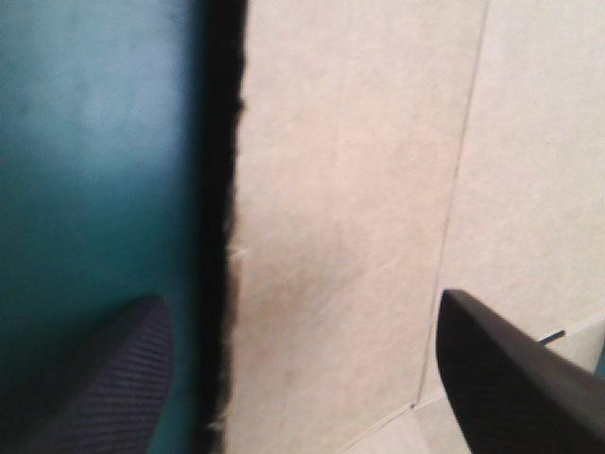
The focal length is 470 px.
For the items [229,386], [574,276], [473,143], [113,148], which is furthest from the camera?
[574,276]

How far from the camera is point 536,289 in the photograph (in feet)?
0.73

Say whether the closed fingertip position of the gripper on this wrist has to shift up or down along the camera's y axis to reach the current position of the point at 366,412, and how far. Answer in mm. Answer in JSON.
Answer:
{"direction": "down", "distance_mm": 47}

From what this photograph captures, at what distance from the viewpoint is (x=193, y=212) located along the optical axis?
4.47 inches

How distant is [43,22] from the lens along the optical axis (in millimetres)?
89

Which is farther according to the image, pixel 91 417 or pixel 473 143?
pixel 473 143

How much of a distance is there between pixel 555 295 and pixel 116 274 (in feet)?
0.71

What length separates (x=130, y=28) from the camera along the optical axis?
95 mm

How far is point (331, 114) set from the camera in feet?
0.42

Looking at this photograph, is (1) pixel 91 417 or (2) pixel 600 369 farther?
(2) pixel 600 369

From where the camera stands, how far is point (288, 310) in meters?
0.14

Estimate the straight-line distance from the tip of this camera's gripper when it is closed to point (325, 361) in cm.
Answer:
4.2

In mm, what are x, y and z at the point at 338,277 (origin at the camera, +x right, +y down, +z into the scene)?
(13, 23, 148)

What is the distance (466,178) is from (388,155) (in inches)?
1.65

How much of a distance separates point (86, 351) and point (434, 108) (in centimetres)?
11.9

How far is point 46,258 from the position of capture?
9.8 cm

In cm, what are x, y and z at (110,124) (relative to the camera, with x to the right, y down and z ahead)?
(-4.0, -1.7, 10.0)

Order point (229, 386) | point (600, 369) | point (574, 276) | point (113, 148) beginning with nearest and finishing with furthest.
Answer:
point (113, 148) → point (229, 386) → point (574, 276) → point (600, 369)

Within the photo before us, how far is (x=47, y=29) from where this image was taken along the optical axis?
0.09 m

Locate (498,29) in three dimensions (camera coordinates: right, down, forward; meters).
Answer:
(0.066, -0.058, 0.156)

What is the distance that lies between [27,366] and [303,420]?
9.0 cm

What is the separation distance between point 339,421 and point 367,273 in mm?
57

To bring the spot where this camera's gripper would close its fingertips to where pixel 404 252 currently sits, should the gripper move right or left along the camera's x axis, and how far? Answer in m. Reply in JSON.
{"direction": "right", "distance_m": 0.035}

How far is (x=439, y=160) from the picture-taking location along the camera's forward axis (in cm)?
15.9

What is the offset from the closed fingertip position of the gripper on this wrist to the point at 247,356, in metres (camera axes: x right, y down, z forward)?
(-0.017, 0.013, 0.016)

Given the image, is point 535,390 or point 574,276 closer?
point 535,390

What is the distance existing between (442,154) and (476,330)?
0.253 feet
